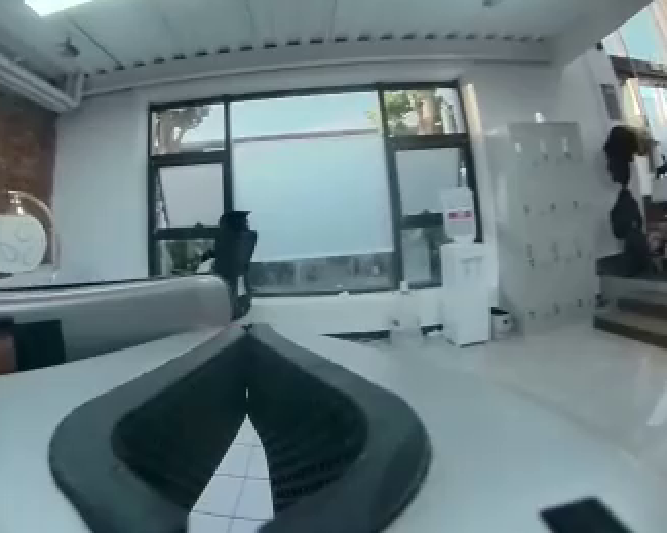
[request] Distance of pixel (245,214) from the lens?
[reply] around 233.4 centimeters
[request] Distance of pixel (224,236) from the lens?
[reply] around 228.1 centimeters
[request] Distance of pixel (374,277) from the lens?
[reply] around 325.8 centimeters
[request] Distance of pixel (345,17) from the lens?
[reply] around 213.4 centimeters
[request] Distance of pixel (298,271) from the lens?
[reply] around 318.6 centimeters
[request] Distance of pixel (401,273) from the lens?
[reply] around 324.8 centimeters
